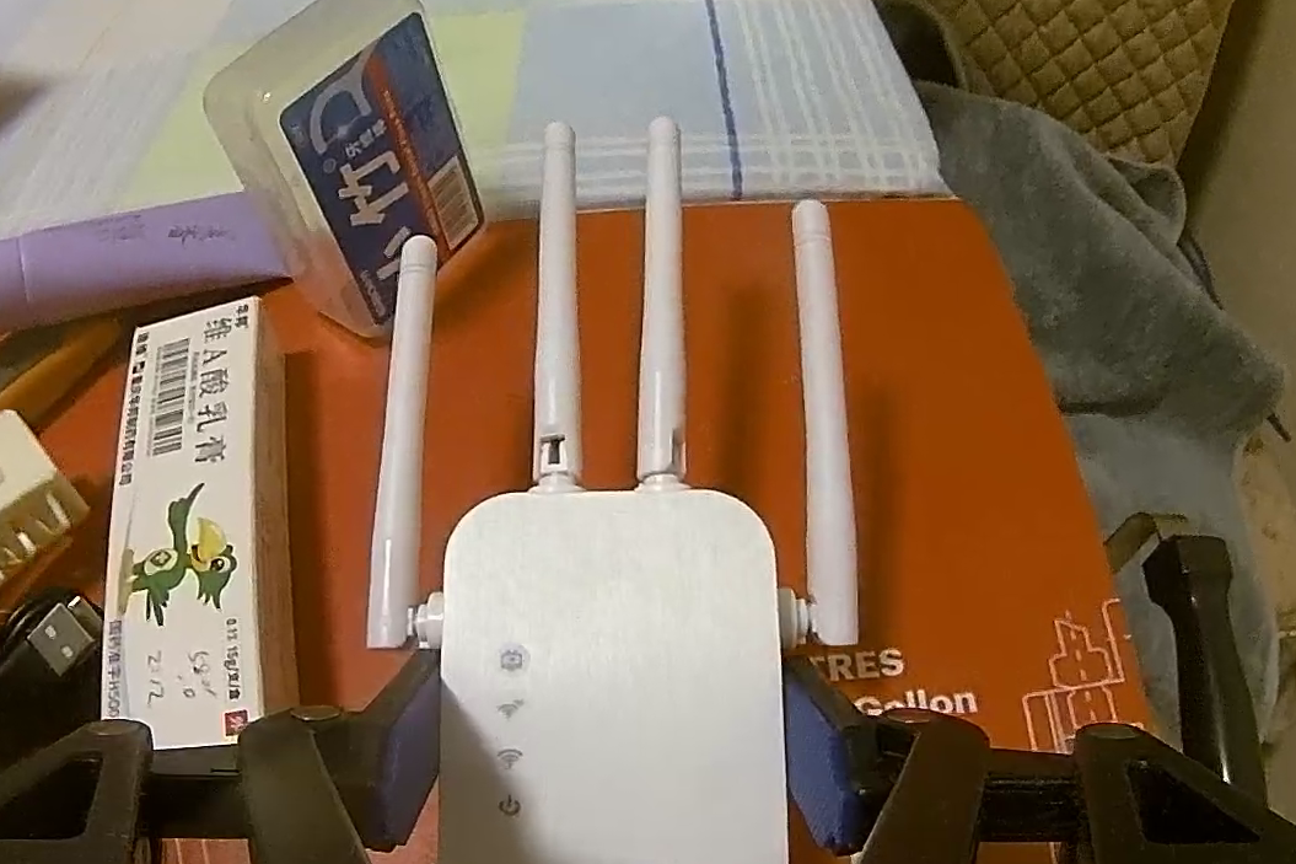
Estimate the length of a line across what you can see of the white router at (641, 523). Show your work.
True span: about 7.8 cm
Edge pixels: (375, 523), (853, 523)
Span in pixels = 853 - 375 = 478 px
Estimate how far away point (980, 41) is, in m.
0.603
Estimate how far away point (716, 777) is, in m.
0.123
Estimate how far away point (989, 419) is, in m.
0.226
